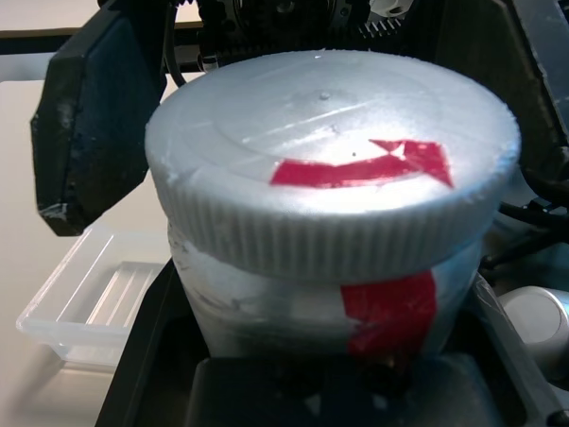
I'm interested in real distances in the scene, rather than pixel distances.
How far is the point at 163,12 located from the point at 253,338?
102mm

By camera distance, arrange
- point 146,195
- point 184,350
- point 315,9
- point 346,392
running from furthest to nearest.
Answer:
point 146,195 → point 315,9 → point 184,350 → point 346,392

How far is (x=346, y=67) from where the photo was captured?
0.078m

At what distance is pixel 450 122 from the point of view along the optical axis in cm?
6.2

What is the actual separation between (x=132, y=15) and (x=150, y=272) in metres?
0.235

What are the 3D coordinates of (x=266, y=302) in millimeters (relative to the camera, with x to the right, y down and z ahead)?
(-3, 15, 62)

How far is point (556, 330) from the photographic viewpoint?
0.306m

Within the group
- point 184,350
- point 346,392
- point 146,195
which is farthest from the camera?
point 146,195

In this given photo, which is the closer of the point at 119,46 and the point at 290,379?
the point at 290,379

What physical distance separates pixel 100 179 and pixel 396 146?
6.4 centimetres

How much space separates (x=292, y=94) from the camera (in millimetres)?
70

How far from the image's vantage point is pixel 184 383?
0.082 metres

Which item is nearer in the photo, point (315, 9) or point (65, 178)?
point (65, 178)

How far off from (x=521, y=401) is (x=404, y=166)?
0.048 meters

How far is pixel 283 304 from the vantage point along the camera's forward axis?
6.1 centimetres

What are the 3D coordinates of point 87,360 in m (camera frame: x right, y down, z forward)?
(-0.124, 0.093, 0.234)

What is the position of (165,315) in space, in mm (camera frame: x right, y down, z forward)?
(-26, 23, 83)

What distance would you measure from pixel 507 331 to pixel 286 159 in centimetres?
5.9

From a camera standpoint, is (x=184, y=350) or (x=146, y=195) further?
(x=146, y=195)

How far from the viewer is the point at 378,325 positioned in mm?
62

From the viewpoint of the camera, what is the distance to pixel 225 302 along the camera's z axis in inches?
2.62

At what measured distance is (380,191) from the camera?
0.170ft

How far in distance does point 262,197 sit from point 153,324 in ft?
0.156
